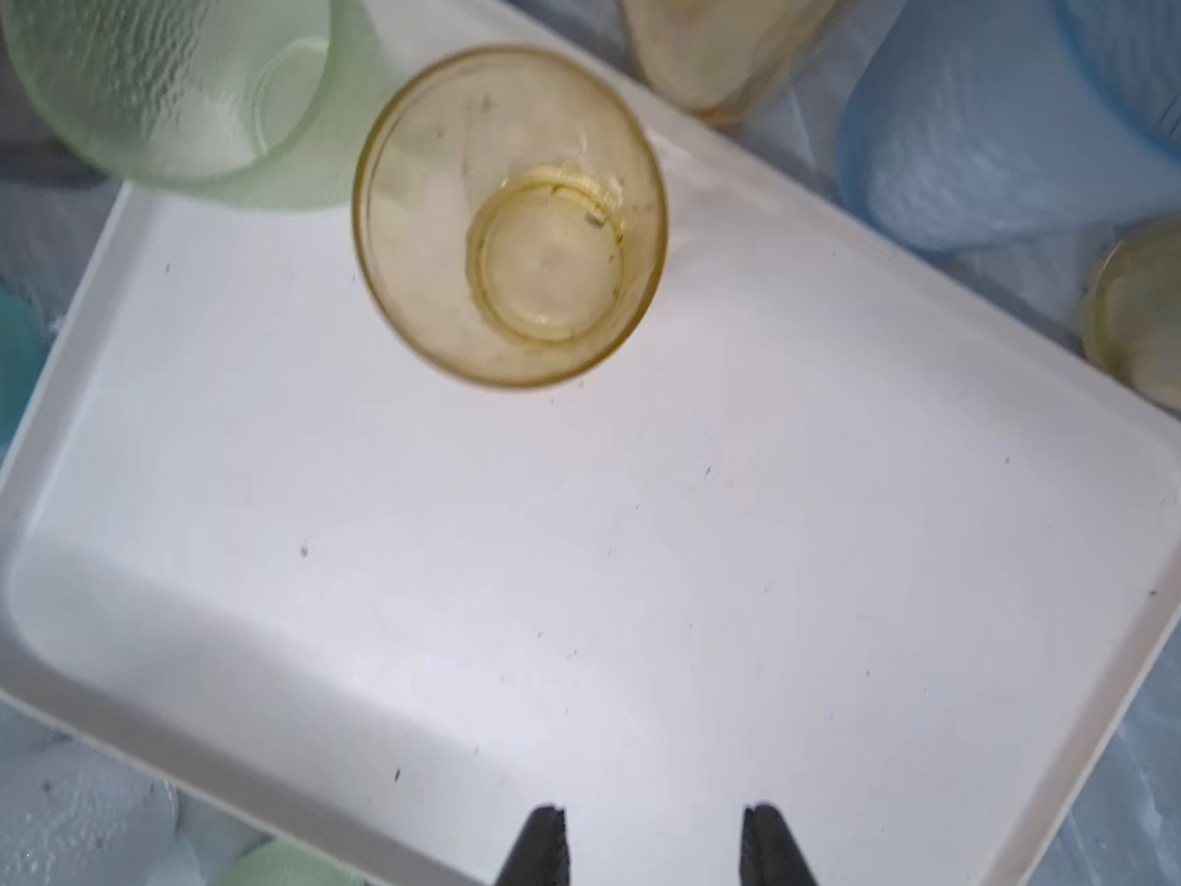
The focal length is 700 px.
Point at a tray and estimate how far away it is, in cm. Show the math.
Pixel: (665, 596)
Edge pixels: (85, 272), (1086, 777)
Size in the image = sqrt((1086 - 85)^2 + (777 - 272)^2) = 1121 px
Actual size: about 38.4 cm
Depth = focal length * actual size / size in the image = 700 * 38.4 / 1121 = 24.0 cm
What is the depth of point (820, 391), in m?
0.249
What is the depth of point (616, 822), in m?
0.263
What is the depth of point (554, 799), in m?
0.262
